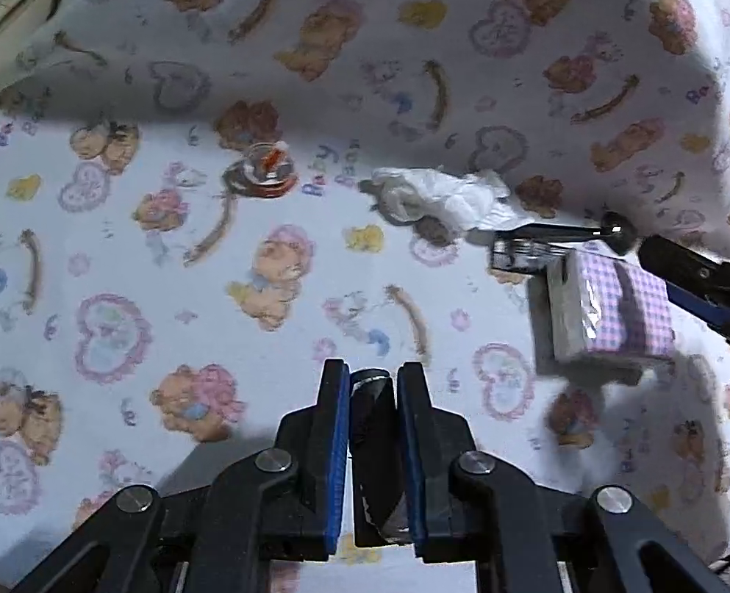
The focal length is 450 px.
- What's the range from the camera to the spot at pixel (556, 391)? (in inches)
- 8.0in
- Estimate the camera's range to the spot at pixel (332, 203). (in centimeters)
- 21.0cm
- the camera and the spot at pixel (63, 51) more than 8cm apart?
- yes
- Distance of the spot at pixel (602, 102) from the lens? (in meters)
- 0.186m
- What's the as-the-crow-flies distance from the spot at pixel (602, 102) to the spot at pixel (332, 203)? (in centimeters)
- 14.4cm
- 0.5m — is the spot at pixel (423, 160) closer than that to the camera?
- yes
